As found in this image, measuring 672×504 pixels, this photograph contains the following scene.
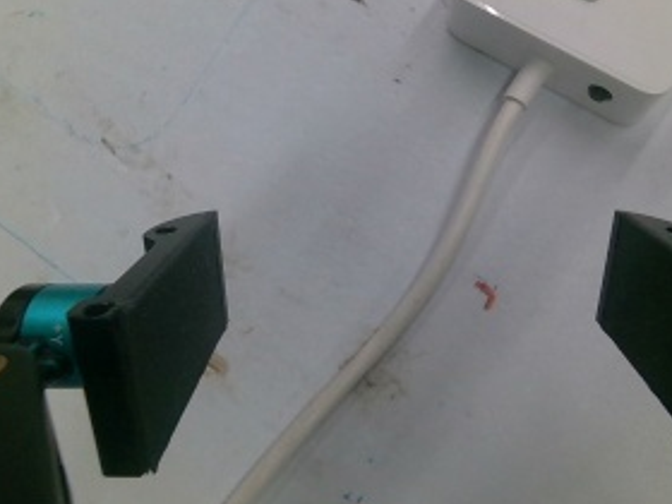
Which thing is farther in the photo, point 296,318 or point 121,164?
point 121,164

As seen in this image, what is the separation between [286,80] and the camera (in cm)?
22.0

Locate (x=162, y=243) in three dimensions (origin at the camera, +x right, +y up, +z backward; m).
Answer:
(-0.031, 0.002, -0.096)

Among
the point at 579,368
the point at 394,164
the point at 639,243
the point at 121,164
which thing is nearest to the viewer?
the point at 639,243

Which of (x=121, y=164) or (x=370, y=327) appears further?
(x=121, y=164)

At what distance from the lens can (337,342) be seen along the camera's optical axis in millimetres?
204

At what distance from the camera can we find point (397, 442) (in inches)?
7.71

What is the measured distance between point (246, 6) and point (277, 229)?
10.1cm

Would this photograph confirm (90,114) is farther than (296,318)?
Yes

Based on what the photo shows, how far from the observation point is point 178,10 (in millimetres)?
234

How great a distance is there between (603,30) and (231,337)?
17.7 centimetres

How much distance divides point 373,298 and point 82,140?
0.148 metres

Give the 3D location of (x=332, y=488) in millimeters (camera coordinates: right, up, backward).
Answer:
(-1, -89, -199)

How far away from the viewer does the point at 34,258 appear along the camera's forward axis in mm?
234

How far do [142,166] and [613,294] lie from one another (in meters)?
0.192

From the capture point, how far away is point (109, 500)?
216 mm

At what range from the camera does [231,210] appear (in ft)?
0.718

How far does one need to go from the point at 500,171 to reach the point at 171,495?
181 mm

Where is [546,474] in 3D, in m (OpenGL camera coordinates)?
(0.076, -0.080, -0.185)

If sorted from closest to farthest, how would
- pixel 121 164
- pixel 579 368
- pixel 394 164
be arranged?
pixel 579 368 < pixel 394 164 < pixel 121 164

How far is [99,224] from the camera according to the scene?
9.06 inches

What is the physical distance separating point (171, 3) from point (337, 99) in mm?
91

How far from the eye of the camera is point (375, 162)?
20.9cm
